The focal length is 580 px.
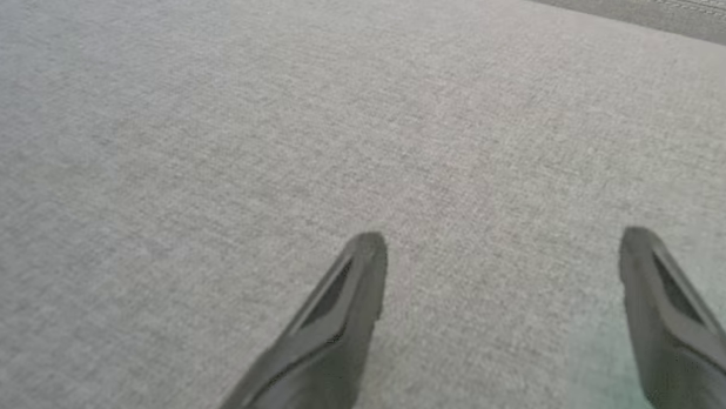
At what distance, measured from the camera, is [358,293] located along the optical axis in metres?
0.094

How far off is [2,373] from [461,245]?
0.085 meters

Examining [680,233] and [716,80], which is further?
[716,80]

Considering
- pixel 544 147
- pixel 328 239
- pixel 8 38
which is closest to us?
pixel 328 239

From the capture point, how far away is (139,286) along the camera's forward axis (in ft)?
0.410

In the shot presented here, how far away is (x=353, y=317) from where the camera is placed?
0.089 metres

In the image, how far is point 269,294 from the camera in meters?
0.120

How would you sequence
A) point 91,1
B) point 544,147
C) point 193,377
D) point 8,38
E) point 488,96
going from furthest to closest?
point 91,1
point 8,38
point 488,96
point 544,147
point 193,377

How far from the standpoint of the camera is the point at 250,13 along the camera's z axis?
241 mm

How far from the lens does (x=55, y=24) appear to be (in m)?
0.236

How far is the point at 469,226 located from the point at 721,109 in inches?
4.15

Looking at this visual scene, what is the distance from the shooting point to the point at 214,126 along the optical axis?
170 millimetres

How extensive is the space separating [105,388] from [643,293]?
0.090 metres

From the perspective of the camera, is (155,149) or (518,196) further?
(155,149)

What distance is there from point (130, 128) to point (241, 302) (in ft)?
0.249

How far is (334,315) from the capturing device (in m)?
0.088

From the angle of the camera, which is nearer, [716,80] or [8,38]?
[716,80]

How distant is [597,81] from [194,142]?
0.416 feet

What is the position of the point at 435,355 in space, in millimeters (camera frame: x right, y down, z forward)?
(13, 27, 104)

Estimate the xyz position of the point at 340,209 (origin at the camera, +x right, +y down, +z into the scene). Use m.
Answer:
(-0.005, 0.001, 0.138)

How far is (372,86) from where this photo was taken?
0.186 m

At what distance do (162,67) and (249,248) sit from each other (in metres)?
0.096

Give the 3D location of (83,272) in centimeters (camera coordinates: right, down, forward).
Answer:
(-5.5, 1.4, 13.0)
